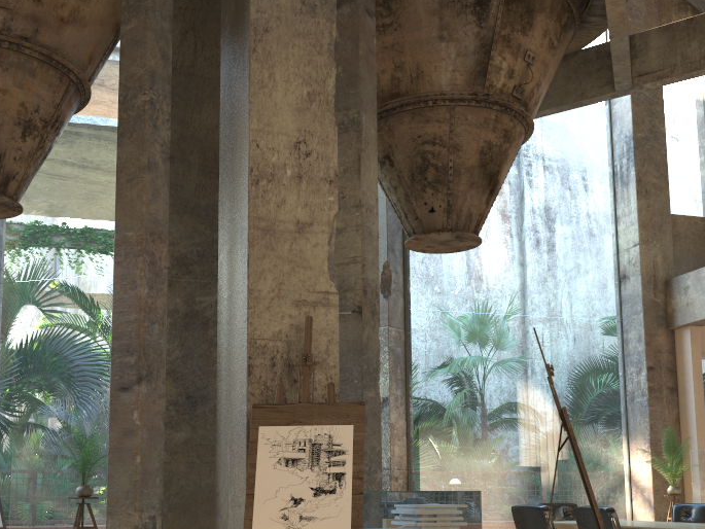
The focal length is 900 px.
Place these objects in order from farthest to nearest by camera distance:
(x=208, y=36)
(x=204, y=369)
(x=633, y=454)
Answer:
(x=633, y=454) > (x=208, y=36) > (x=204, y=369)

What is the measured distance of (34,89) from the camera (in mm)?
8198

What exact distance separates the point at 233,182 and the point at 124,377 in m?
1.78

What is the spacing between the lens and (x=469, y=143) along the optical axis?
9397 millimetres

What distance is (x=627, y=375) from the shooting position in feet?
43.6

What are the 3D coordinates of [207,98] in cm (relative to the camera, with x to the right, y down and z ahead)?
(-157, -178, 993)

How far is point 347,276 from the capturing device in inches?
307

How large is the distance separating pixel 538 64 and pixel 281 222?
4.64 metres

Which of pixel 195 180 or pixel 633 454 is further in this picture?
pixel 633 454

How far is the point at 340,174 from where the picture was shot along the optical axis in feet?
26.4

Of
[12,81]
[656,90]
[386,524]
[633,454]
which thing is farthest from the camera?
[386,524]

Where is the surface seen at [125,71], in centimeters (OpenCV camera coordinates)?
(-189, -159, 766)

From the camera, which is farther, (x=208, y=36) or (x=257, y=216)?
(x=208, y=36)

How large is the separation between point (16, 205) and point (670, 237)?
9.31 meters

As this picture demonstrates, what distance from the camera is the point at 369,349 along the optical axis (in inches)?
301

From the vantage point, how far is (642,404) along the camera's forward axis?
12.9m

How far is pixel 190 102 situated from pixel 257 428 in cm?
537

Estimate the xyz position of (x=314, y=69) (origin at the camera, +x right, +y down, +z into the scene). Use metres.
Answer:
(-0.27, -1.34, 6.43)

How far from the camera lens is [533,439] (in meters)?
55.1

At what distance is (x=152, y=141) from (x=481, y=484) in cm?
4351

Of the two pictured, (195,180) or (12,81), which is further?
(195,180)

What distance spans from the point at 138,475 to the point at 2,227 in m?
32.2

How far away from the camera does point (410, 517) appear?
29.7 metres
